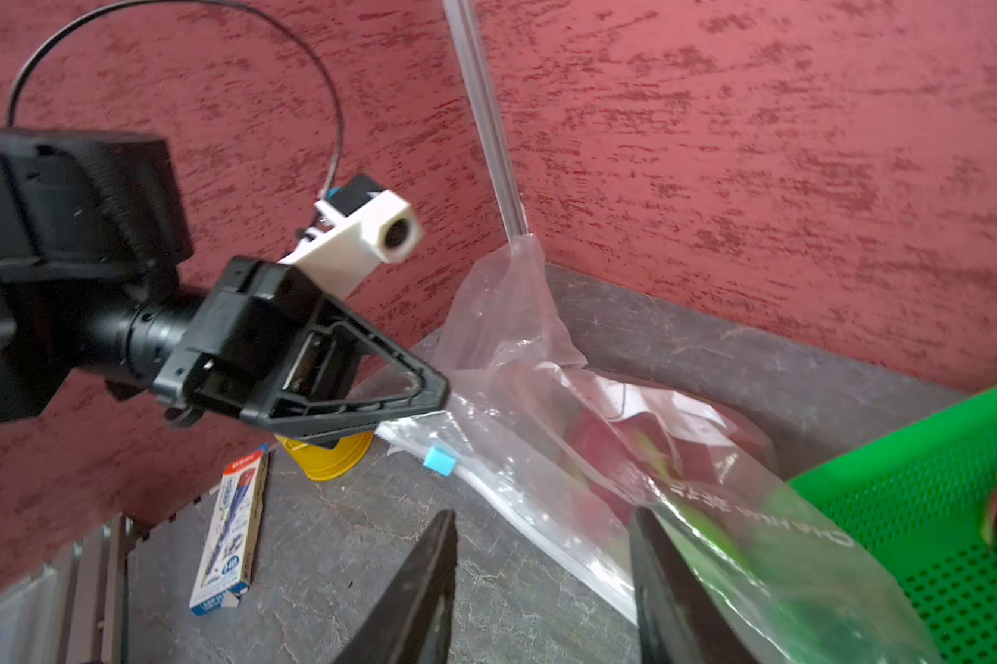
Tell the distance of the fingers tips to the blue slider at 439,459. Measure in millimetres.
122 mm
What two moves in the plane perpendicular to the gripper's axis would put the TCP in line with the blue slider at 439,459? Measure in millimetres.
left by 54 mm / down by 68 mm
